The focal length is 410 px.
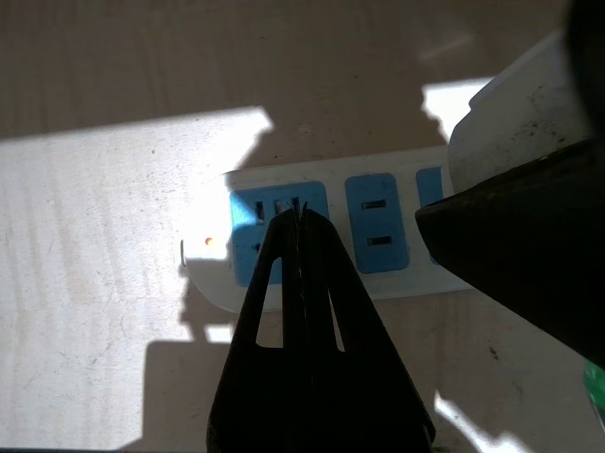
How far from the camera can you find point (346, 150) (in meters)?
0.179

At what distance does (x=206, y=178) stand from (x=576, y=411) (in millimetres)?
174

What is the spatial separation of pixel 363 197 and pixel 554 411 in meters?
0.111

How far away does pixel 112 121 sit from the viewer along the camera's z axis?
17.8 cm

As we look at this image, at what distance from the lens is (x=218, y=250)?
171mm

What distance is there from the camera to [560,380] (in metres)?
0.168

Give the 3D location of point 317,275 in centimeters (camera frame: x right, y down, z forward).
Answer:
(0.3, 1.2, 9.8)

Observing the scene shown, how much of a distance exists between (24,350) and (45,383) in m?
0.017

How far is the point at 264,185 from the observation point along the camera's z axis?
174mm

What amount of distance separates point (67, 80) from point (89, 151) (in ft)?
0.121

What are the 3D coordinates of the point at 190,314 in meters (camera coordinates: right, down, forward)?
(-0.048, 0.037, 0.168)

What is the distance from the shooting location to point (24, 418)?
160 millimetres

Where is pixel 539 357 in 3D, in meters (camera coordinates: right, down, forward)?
(0.092, 0.052, 0.169)

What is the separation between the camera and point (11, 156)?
0.175 metres

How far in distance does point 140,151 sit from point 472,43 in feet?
0.506

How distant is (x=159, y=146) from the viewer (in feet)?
0.580

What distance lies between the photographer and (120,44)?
0.602 ft
